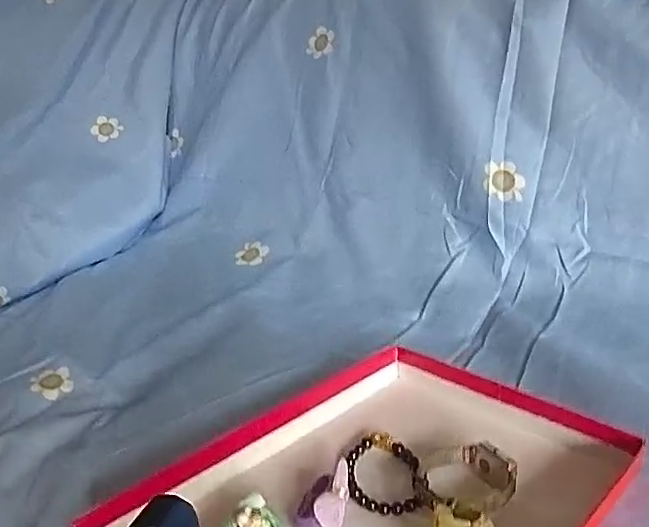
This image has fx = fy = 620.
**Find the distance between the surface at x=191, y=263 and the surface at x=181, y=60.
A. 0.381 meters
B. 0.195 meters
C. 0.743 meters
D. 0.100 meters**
A

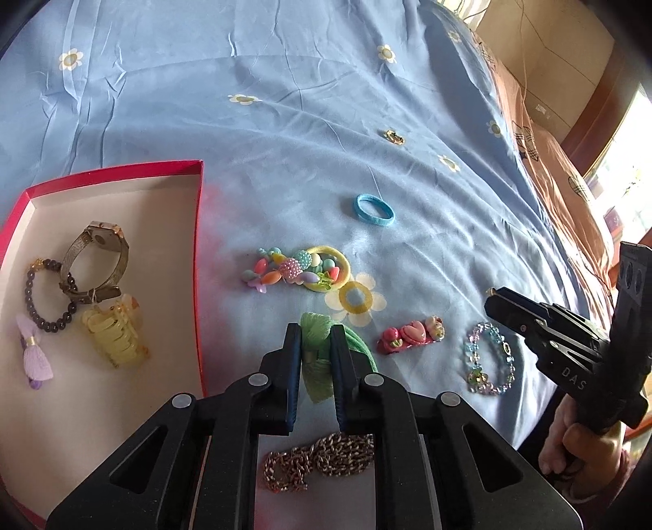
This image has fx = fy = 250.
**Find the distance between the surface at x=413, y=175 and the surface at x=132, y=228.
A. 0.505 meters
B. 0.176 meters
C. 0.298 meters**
C

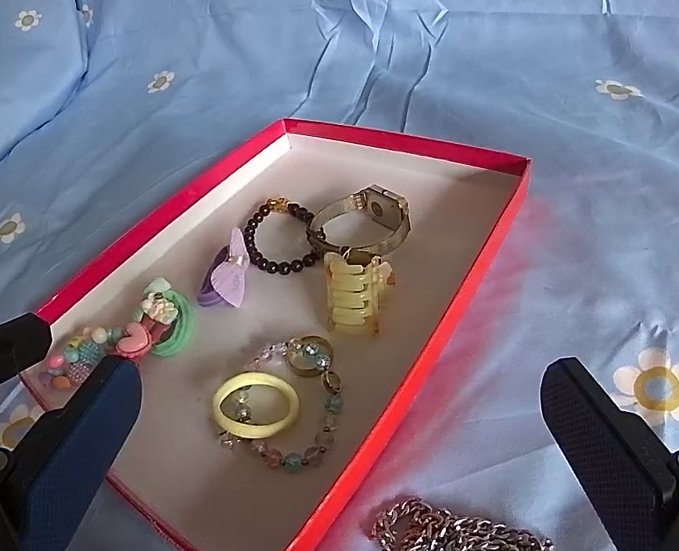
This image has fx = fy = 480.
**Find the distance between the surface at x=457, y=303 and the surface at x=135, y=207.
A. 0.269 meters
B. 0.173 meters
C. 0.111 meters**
A

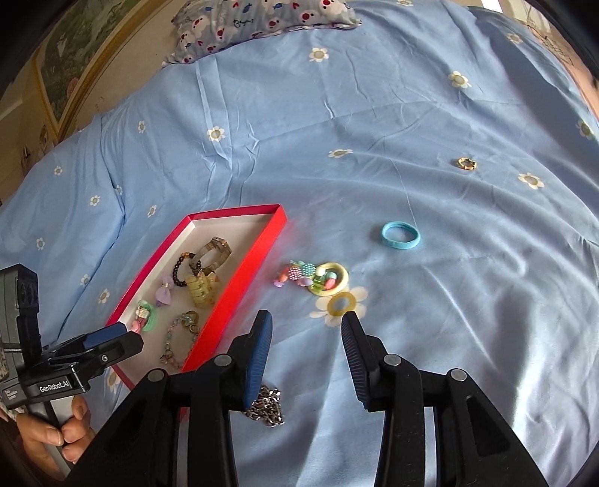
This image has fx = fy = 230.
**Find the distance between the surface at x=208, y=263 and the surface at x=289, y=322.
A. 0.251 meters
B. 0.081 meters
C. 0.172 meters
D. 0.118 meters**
C

